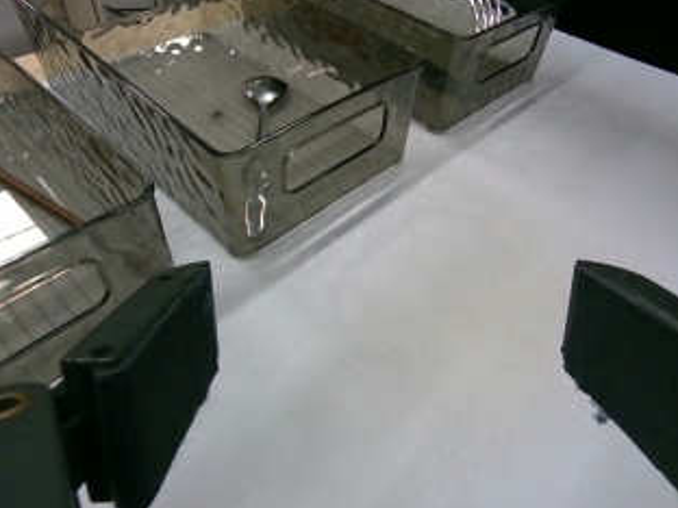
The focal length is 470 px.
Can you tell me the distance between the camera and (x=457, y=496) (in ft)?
0.647

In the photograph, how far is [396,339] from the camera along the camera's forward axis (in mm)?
246

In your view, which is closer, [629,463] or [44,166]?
[629,463]

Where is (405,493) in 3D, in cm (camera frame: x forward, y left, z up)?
(19.7, -2.8, -10.1)

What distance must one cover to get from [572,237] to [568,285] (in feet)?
0.140

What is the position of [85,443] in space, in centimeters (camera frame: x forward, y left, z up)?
(6.5, 3.4, -2.6)

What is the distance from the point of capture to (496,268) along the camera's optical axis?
281 millimetres

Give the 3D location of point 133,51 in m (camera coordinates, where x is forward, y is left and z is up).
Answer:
(0.420, 0.181, 0.179)

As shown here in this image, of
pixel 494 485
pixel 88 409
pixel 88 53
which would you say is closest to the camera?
pixel 88 409

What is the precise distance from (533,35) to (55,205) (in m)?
0.376

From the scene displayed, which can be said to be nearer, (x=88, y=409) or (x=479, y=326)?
(x=88, y=409)

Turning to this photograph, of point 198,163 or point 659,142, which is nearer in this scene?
point 198,163

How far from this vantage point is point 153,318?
7.4 centimetres

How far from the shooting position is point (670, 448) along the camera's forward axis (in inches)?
2.78

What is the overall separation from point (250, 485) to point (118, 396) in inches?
6.10

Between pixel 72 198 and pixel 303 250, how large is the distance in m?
0.149

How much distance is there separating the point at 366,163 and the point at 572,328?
0.231 m

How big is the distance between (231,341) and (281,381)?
0.112ft

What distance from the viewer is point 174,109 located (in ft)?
1.206

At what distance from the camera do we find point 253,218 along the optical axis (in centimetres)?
25.8

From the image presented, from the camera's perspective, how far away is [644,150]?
1.217 ft

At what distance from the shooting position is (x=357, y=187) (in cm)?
32.3

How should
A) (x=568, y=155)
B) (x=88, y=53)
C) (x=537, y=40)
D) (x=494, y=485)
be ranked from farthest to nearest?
(x=537, y=40) → (x=568, y=155) → (x=88, y=53) → (x=494, y=485)
